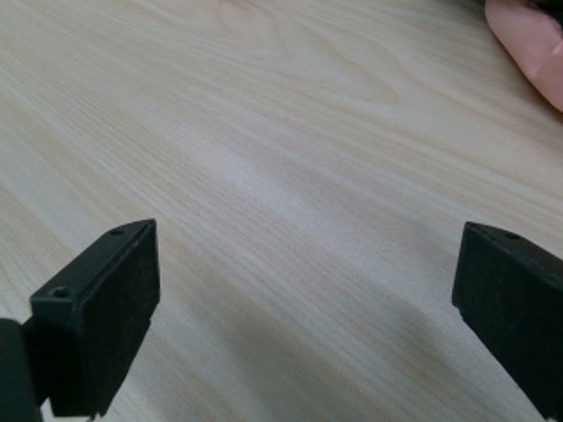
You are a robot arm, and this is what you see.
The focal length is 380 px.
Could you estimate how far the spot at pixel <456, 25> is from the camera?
18.5 cm
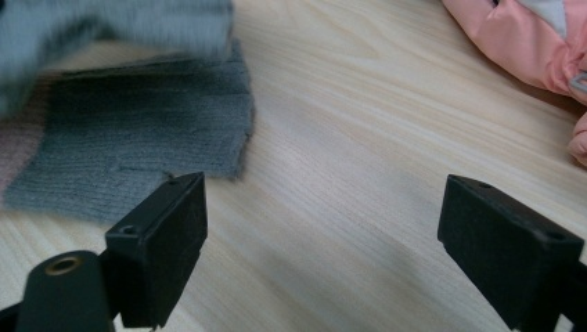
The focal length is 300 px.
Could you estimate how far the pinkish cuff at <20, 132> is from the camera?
15.5 cm
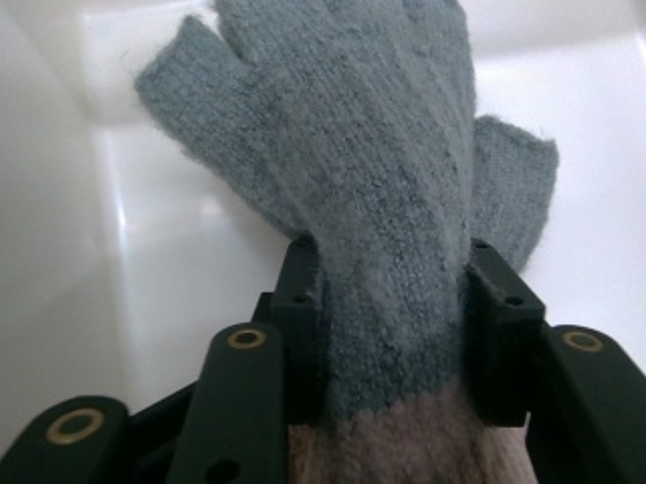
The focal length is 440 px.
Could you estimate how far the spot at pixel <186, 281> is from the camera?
14.6 cm
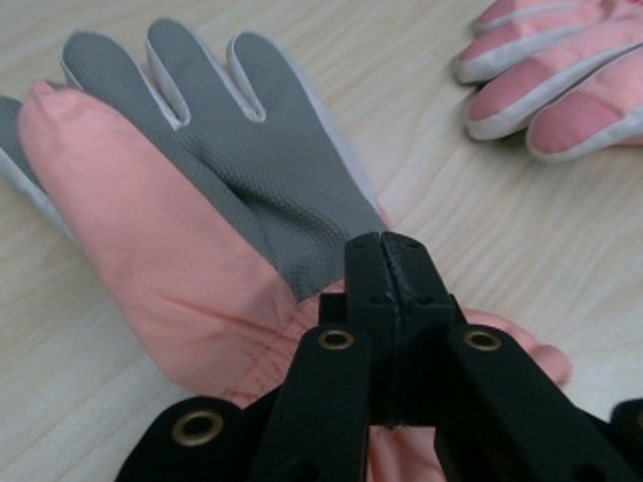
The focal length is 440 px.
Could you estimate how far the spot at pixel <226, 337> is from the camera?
10.4 cm
